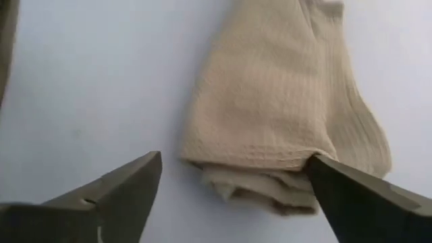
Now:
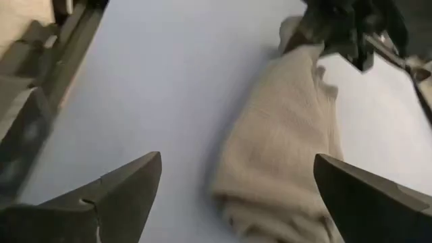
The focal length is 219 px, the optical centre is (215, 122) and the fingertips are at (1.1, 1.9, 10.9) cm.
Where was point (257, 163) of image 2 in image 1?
[232, 114]
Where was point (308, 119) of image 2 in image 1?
[295, 47]
